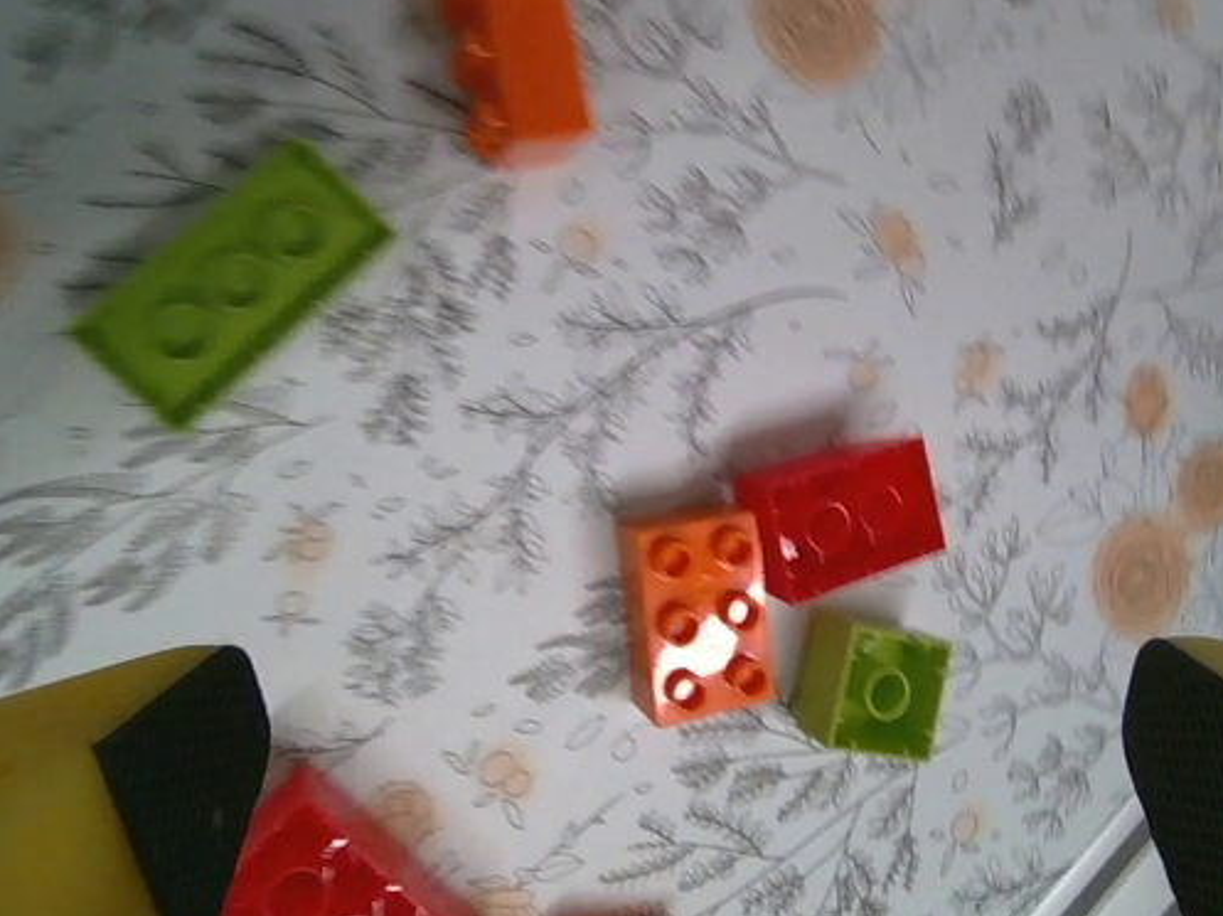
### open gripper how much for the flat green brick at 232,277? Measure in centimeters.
3.0 centimeters wide.

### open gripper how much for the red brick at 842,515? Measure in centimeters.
3.4 centimeters wide.

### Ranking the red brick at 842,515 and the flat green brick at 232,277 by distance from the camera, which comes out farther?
I'd go with the red brick.

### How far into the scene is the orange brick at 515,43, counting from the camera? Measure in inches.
Around 8.3 inches.

